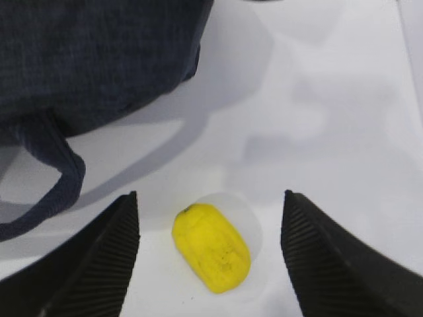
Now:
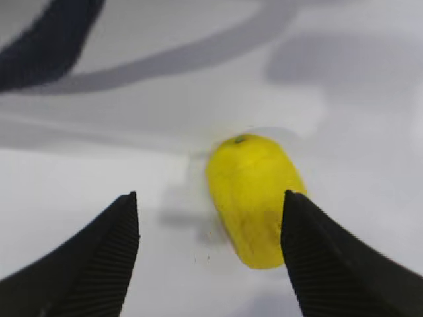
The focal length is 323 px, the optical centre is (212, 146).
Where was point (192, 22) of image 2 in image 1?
[143, 140]
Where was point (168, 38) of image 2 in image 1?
[130, 154]
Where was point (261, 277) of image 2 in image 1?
[237, 305]
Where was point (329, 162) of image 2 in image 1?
[265, 205]
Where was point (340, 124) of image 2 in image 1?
[264, 177]
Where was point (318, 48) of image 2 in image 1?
[233, 131]
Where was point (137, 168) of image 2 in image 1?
hidden
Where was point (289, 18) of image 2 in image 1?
[207, 119]
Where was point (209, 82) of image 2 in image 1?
[163, 174]
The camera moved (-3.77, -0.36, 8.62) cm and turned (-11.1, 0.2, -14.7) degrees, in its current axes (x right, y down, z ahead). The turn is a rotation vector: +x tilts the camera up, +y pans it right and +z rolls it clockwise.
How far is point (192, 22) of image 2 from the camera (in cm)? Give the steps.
In image 1: (143, 140)
Lens distortion: small
Without the rotation = (143, 140) rotated by (11.1, -0.2, 14.7) degrees = (152, 59)
Shift in x = 152 - 192 = -40 px
Pixels from centre = 152 - 212 = -60 px
Depth = (focal length × move right - pixels from centre × move ahead) / shift = (323 × (-3.77) - (-60) × 8.62) / (-40) = (-1217.71 - (-517.2)) / (-40) = -700.51 / (-40) = 17.5 cm
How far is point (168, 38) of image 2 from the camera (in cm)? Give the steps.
In image 1: (130, 154)
Lens distortion: small
Without the rotation = (130, 154) rotated by (11.1, -0.2, 14.7) degrees = (136, 70)
Shift in x = 136 - 168 = -32 px
Pixels from centre = 136 - 212 = -76 px
Depth = (focal length × move right - pixels from centre × move ahead) / shift = (323 × (-3.77) - (-76) × 8.62) / (-32) = (-1217.71 - (-655.12)) / (-32) = -562.59 / (-32) = 17.6 cm
